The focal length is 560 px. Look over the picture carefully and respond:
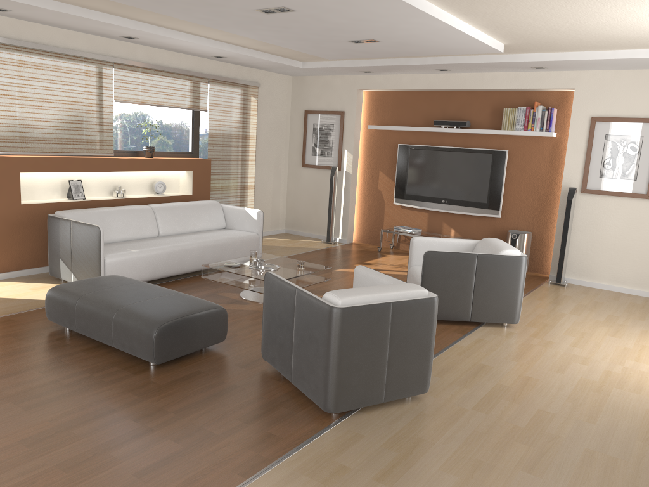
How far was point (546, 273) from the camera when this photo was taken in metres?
7.26

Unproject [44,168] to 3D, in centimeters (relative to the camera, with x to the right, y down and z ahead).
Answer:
(-287, -77, 576)

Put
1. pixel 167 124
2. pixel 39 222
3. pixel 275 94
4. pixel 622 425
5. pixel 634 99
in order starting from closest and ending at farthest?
pixel 622 425 → pixel 39 222 → pixel 634 99 → pixel 167 124 → pixel 275 94

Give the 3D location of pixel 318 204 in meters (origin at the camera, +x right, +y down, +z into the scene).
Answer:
(-0.10, -0.62, 8.90)

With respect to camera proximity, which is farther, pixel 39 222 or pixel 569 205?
pixel 569 205

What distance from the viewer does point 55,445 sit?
2.73 m

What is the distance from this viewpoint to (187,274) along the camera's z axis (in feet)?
20.3

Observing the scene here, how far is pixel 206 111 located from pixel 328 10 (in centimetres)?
397

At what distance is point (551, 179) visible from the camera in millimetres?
7099

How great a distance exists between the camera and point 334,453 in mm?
2800

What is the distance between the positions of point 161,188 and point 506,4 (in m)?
4.69

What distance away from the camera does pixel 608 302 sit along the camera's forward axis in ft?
19.9

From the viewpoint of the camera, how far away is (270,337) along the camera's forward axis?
3683 millimetres

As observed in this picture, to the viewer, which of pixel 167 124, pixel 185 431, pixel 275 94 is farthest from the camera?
pixel 275 94

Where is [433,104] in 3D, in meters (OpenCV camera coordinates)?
(1.53, -1.95, 7.88)

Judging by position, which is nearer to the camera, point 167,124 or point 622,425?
point 622,425

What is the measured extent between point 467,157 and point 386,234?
67.1 inches

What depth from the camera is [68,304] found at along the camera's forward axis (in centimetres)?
406

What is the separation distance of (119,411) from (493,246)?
135 inches

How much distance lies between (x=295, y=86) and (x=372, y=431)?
6.85m

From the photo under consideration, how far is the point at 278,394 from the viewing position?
3419 millimetres

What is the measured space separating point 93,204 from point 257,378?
12.0 ft
